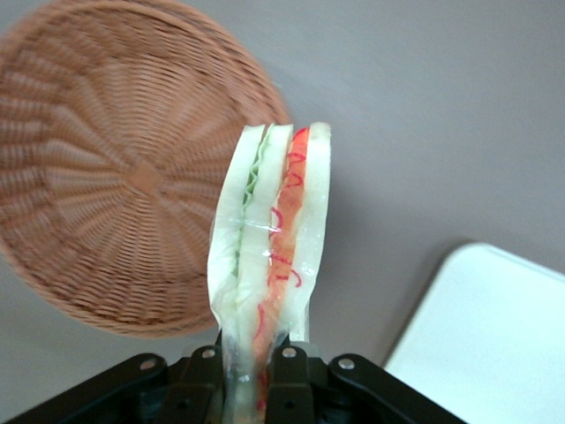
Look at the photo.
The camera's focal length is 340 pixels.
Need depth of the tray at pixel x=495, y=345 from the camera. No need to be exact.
0.36 m.
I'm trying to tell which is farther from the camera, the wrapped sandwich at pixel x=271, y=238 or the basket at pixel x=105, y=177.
The basket.
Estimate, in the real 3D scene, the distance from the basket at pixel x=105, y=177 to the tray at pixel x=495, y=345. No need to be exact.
0.43 m.
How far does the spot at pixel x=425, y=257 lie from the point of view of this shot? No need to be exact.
0.34 m.
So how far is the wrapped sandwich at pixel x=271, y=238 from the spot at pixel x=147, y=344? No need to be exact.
0.32 m.
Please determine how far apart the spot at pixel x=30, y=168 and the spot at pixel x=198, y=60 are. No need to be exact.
0.20 m.
